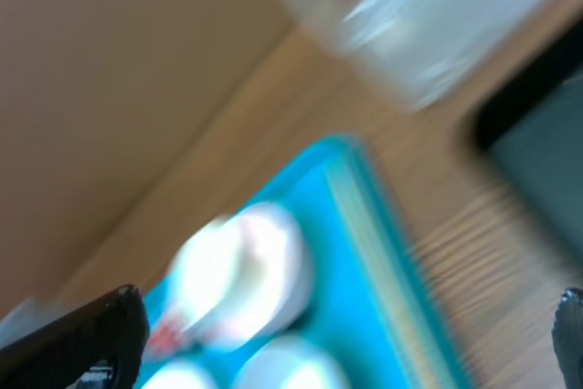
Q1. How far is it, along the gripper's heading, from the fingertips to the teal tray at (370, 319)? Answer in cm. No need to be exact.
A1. 18

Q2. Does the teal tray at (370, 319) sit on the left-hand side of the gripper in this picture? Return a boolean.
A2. false

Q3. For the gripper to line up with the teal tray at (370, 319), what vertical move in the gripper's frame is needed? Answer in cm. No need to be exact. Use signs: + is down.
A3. 19

